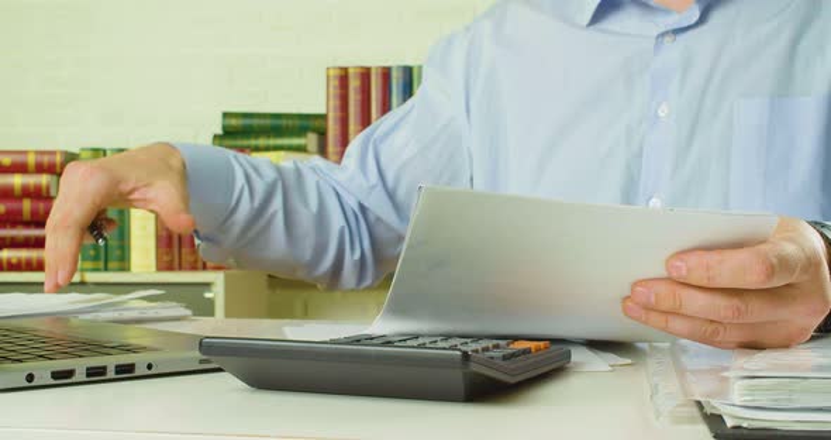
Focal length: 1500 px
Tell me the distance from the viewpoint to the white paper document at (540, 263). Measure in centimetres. 96.7 centimetres
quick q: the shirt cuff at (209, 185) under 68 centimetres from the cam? Nope
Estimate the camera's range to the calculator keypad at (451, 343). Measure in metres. 0.904 metres
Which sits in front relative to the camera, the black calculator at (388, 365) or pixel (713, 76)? The black calculator at (388, 365)
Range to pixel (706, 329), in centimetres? 98.5 centimetres
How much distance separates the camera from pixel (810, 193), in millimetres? 1461 millimetres
